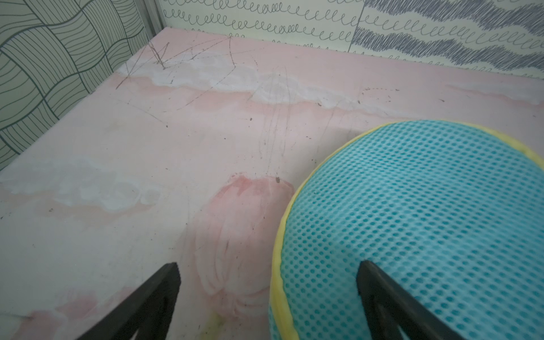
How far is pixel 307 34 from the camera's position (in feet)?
1.216

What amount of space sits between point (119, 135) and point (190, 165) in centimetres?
9.1

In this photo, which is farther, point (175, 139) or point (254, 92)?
point (254, 92)

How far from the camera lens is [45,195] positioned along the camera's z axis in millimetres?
166

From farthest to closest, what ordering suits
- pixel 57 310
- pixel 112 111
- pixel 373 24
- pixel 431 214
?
pixel 373 24 > pixel 112 111 > pixel 57 310 > pixel 431 214

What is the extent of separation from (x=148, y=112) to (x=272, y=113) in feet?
0.492

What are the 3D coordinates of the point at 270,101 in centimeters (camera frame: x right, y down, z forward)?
(0.3, -8.0, 25.6)

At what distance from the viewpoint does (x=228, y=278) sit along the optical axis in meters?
0.139

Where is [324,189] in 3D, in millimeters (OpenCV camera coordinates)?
(37, 15, 126)

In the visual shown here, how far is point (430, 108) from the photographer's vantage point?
10.43 inches

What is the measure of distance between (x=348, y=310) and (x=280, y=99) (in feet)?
0.743

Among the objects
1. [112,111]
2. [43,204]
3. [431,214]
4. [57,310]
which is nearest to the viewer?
[431,214]

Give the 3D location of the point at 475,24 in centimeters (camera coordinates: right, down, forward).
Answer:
(34.6, -22.0, 31.9)

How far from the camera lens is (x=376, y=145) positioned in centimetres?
13.7

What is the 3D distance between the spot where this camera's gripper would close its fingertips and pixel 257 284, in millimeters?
52

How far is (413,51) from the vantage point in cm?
36.1

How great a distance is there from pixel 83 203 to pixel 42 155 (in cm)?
8.1

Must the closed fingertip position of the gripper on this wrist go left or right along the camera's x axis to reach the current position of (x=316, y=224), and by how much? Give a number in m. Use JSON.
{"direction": "right", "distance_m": 0.028}

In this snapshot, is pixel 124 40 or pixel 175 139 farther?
pixel 124 40

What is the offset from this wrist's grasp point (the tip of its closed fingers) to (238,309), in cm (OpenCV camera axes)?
(-2.0, 4.0, 3.3)

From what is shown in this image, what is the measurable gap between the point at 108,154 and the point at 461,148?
0.293 meters

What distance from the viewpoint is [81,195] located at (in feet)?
0.551

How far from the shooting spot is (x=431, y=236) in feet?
0.301

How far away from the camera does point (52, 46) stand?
0.801ft

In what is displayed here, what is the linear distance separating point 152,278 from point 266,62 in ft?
1.020

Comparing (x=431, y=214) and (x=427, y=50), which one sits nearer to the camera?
(x=431, y=214)

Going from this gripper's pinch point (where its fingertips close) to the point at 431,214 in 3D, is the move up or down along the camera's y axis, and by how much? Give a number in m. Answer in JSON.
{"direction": "up", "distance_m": 0.027}
